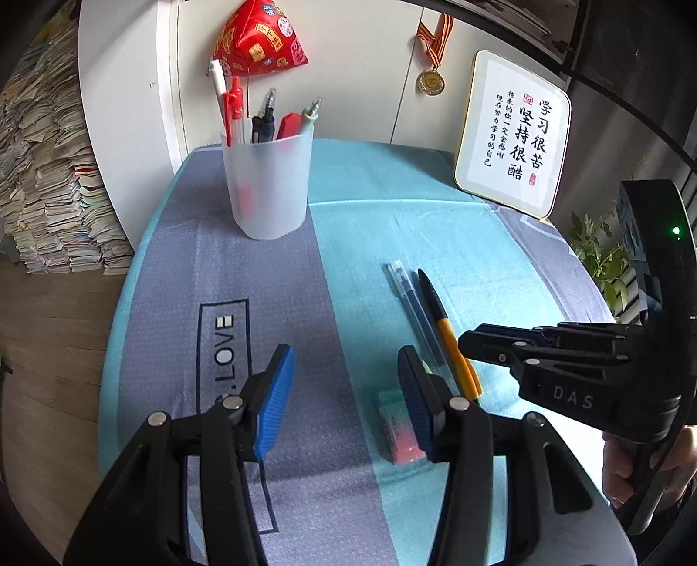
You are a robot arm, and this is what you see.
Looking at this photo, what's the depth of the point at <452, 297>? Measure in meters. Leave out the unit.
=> 0.223
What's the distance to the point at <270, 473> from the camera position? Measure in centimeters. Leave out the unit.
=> 11.9
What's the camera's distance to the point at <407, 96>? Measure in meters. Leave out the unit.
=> 0.511
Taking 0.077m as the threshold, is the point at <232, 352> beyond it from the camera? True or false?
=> true
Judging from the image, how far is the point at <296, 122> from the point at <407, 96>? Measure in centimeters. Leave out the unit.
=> 51.9
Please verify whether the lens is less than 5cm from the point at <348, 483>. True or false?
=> false
